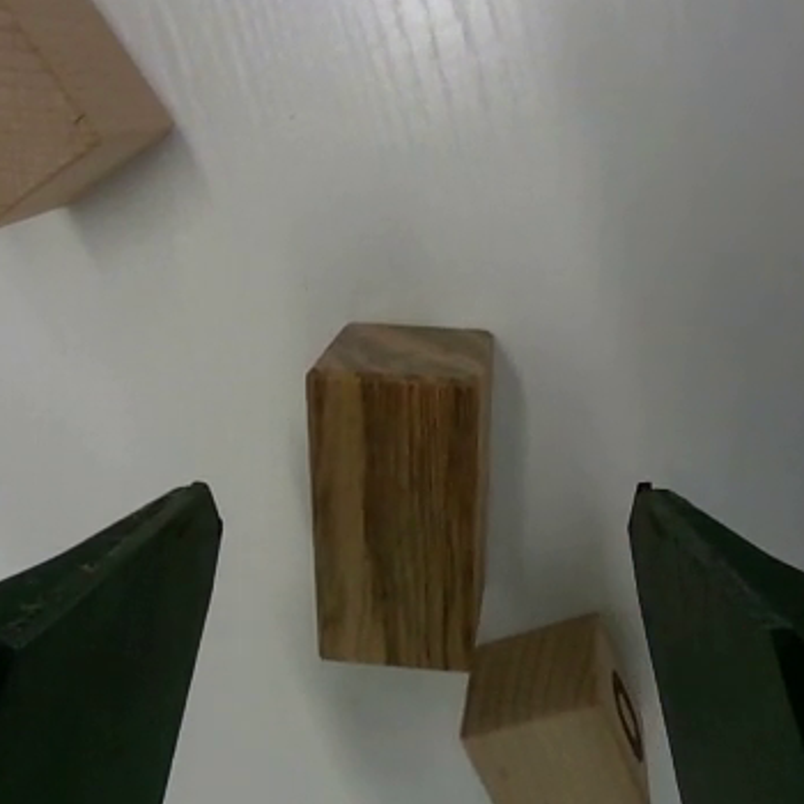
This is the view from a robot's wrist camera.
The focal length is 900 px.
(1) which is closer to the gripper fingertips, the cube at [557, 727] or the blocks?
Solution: The cube.
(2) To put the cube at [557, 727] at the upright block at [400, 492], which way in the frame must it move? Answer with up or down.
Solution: Up.
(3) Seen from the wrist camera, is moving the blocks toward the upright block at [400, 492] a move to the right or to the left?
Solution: Right.
